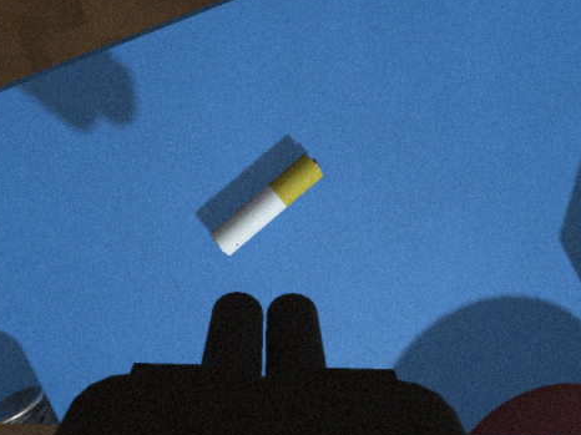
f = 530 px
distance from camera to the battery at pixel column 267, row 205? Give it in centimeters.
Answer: 18.2 centimeters
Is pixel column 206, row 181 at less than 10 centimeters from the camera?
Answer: no
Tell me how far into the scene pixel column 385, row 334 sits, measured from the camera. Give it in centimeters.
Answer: 21.3 centimeters
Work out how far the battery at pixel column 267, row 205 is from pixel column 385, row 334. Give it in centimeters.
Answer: 7.4 centimeters
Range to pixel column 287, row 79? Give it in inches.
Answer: 7.3 inches
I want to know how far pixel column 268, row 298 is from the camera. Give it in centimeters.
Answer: 20.0 centimeters
